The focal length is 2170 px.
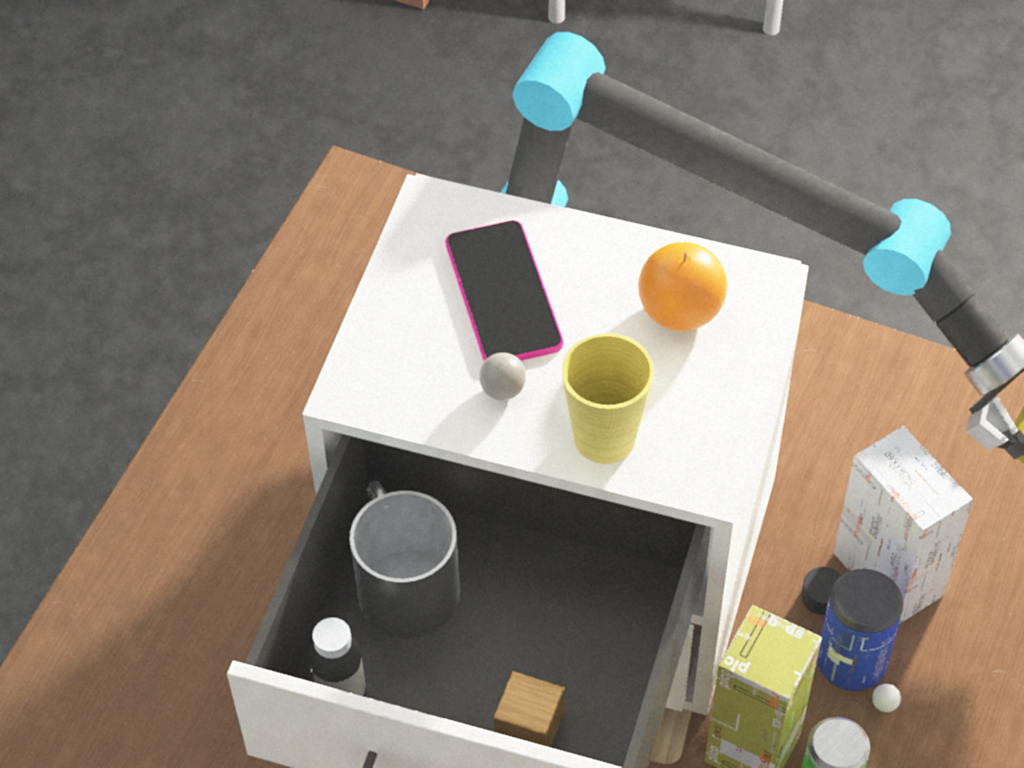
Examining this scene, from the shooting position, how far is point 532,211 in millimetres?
1934

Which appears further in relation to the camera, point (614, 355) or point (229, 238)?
point (229, 238)

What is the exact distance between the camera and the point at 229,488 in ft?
7.142

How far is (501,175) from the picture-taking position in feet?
11.928

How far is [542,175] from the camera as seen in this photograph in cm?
203.9

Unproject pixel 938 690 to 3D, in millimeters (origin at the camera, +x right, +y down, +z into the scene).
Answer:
(401, 288, 2037)

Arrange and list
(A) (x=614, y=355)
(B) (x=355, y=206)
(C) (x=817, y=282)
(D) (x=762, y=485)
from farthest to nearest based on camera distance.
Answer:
(C) (x=817, y=282), (B) (x=355, y=206), (D) (x=762, y=485), (A) (x=614, y=355)

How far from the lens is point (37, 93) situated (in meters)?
3.756

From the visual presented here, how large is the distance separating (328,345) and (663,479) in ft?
2.008

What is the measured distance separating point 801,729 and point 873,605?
0.142m

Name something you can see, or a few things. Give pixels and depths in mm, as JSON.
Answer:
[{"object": "cube", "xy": [530, 710], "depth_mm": 1778}, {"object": "cylinder", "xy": [818, 589], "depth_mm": 2074}]

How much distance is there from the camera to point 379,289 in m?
1.885

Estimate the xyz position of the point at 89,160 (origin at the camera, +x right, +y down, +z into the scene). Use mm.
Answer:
(-715, -378, 3666)

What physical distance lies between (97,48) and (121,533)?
73.12 inches

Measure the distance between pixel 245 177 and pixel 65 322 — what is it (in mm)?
403

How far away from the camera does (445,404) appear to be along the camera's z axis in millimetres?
1814

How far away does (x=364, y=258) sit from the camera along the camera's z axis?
234.5 cm

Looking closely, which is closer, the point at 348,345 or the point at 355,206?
the point at 348,345
